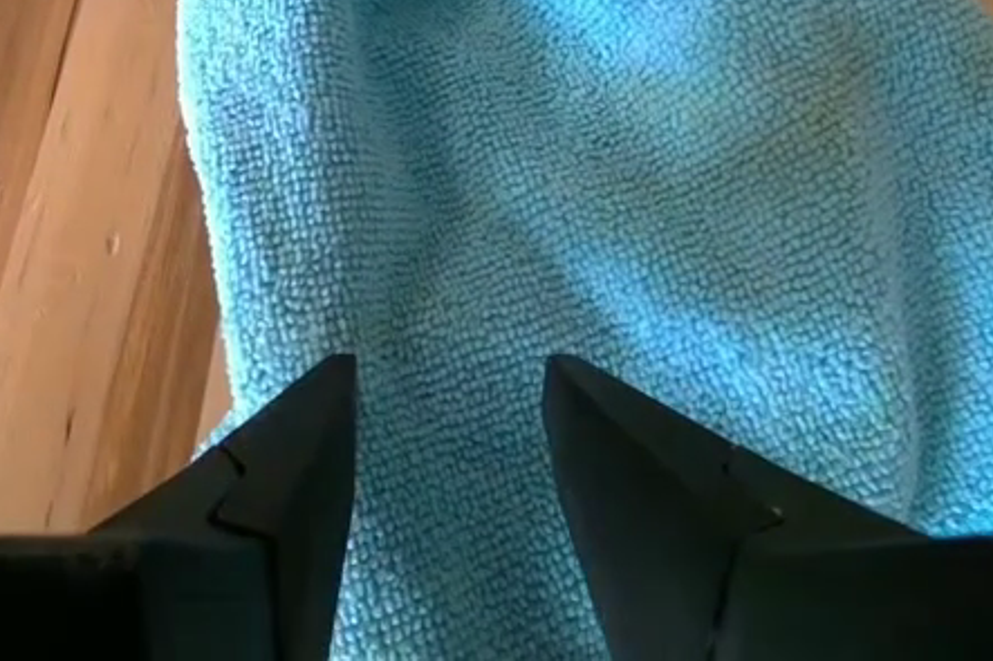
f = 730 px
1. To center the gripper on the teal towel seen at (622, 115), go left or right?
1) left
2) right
2
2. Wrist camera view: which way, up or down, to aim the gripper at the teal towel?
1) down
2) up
2
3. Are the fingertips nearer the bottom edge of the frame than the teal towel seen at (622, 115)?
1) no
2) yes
2
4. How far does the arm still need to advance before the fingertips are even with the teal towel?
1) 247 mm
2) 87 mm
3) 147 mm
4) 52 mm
4
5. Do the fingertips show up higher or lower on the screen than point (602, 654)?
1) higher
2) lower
1
